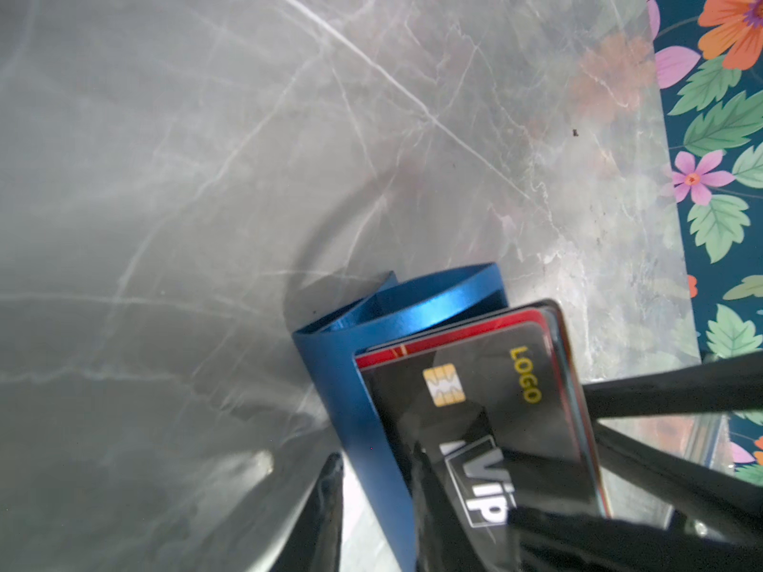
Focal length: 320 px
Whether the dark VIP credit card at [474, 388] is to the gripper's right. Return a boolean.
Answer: True
